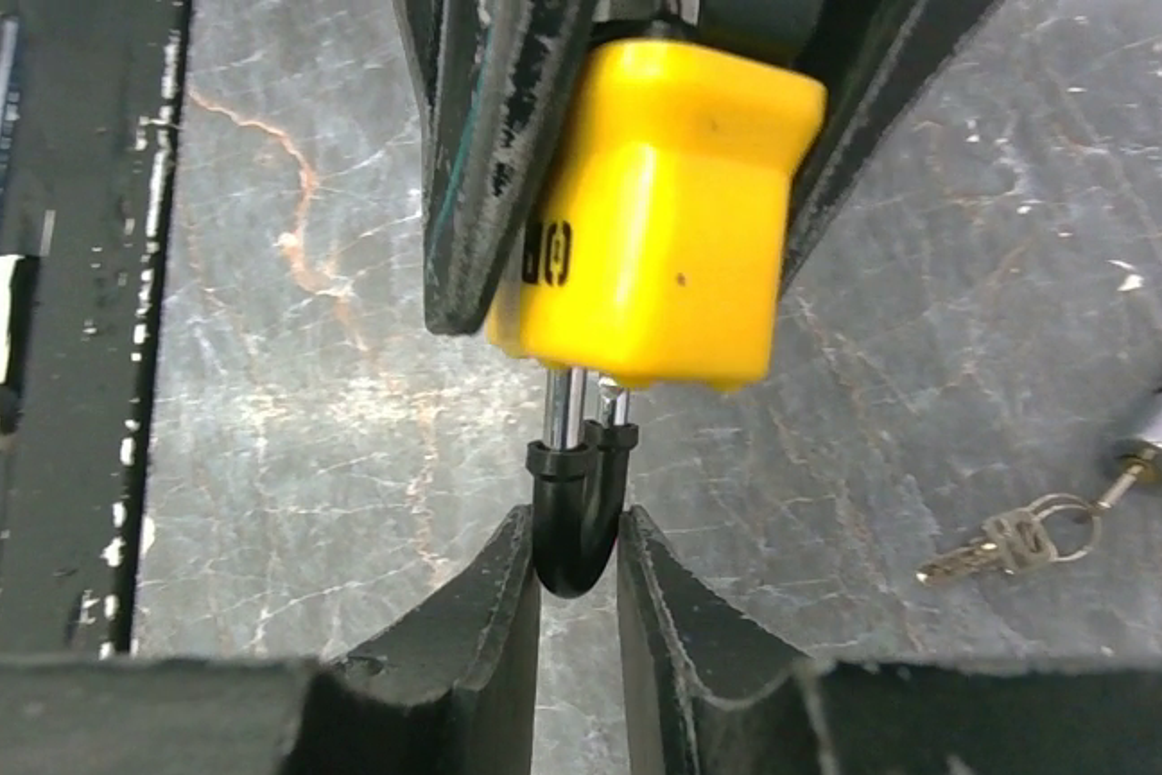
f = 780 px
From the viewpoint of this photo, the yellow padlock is 8.1 cm away.
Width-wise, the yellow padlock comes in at 2.7 cm.
